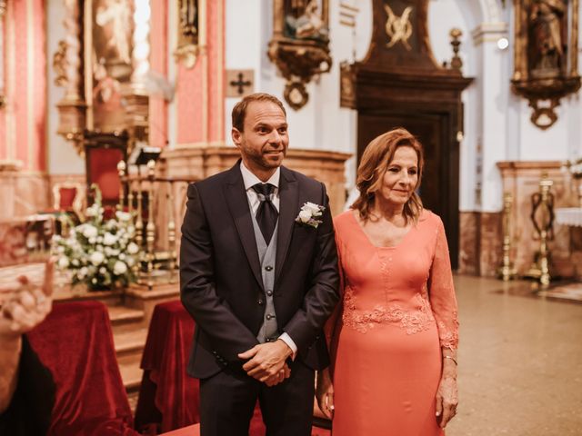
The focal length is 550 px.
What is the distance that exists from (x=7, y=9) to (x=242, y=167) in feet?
35.3

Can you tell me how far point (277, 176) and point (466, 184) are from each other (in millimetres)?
8323

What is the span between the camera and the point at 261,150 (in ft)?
5.95

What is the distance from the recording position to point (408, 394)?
1.97 m

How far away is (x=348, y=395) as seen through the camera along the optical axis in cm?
201

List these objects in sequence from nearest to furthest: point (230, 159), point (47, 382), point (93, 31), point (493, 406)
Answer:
1. point (47, 382)
2. point (493, 406)
3. point (230, 159)
4. point (93, 31)

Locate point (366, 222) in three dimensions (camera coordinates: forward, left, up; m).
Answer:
(2.11, -0.29, -0.02)

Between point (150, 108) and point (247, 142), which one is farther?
point (150, 108)

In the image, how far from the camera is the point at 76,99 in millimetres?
10312

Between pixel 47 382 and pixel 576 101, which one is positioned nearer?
pixel 47 382

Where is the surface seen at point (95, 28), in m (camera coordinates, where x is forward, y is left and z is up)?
(10.37, 3.66, 3.54)

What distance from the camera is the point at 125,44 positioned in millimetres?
10031

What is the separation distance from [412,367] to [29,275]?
133cm

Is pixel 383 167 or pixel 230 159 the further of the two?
pixel 230 159

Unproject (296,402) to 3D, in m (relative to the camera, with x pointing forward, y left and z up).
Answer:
(1.84, -0.02, -0.61)

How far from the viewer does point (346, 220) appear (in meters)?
2.13

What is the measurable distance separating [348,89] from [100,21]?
503 centimetres

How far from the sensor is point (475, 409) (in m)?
3.63

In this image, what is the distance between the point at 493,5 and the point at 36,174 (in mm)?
8707

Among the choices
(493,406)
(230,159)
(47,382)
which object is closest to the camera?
(47,382)

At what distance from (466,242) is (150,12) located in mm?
6313

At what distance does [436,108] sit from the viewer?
31.4 ft

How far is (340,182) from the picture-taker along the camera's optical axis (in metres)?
7.34
